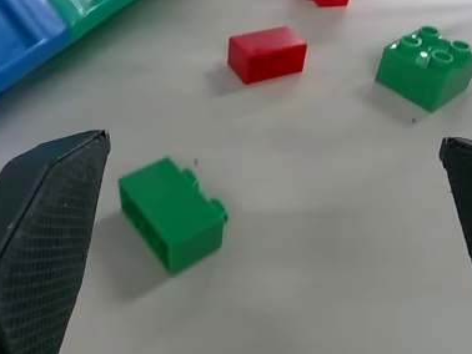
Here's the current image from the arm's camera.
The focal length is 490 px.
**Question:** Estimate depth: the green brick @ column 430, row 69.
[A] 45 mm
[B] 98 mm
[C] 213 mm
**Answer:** C

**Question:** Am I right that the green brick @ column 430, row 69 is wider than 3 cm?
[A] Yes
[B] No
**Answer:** A

